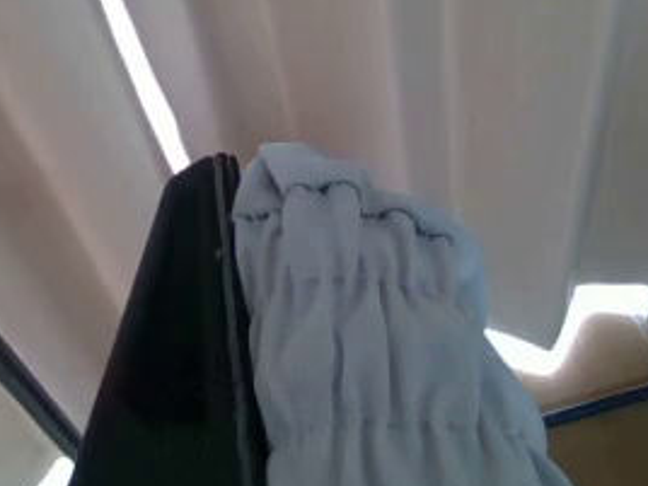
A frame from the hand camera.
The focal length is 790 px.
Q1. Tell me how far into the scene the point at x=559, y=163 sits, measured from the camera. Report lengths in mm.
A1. 859

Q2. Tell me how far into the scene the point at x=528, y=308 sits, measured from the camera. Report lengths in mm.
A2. 1092

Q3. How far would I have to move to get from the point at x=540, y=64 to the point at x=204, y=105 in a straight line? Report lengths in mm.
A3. 318

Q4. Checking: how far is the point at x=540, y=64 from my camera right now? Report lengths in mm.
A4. 757

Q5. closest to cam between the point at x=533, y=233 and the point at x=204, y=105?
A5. point at x=204, y=105

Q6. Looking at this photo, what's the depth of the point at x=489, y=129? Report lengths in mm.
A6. 829

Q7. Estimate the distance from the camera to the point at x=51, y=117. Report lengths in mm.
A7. 639

